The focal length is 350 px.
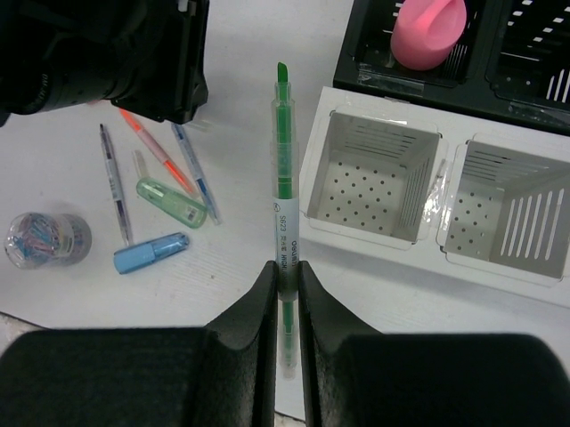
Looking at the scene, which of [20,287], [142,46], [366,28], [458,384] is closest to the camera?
[458,384]

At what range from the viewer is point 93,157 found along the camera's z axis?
40.0cm

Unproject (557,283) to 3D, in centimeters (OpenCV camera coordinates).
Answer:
(16.6, 4.0, 21.6)

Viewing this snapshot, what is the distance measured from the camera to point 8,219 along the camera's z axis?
410mm

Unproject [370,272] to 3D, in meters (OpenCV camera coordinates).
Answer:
(0.080, 0.055, 0.357)

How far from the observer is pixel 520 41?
28.7 centimetres

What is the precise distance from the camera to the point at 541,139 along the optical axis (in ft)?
0.731

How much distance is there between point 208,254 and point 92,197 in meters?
0.154

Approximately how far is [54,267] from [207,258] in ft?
0.606

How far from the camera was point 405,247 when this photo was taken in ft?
0.746

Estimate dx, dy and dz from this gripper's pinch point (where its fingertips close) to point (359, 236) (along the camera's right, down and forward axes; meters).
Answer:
(0.046, -0.007, 0.082)

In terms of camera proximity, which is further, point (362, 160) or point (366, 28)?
point (362, 160)

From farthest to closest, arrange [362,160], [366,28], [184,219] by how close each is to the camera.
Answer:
[184,219], [362,160], [366,28]

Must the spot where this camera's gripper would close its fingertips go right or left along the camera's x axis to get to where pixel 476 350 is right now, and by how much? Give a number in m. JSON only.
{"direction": "right", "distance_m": 0.019}

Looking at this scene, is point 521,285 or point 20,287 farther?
point 20,287

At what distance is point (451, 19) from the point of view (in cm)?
21.0

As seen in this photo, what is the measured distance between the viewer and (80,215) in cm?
39.9

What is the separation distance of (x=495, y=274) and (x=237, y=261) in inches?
9.55

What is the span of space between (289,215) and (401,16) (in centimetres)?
17.2

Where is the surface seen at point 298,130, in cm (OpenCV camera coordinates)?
(0.7, -9.4, 37.2)

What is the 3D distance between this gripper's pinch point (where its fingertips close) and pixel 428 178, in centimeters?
13.1

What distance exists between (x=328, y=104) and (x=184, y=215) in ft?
0.671

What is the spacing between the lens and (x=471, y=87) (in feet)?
0.749

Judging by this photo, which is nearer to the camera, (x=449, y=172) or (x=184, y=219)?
(x=449, y=172)

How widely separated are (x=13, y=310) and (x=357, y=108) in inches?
17.45

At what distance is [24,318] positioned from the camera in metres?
0.401

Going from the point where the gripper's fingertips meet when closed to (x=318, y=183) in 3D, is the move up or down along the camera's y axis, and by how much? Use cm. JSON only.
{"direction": "up", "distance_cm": 4.5}
